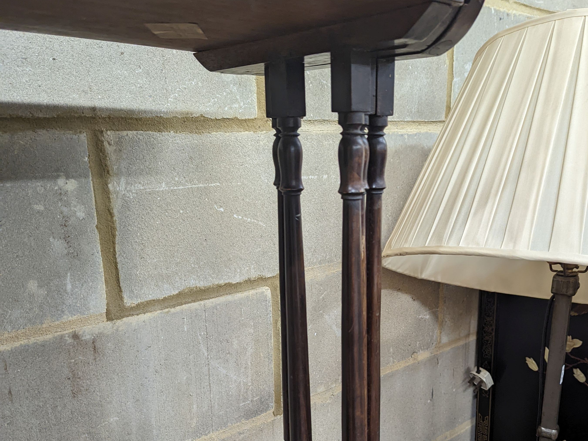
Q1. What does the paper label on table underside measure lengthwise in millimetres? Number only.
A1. 49

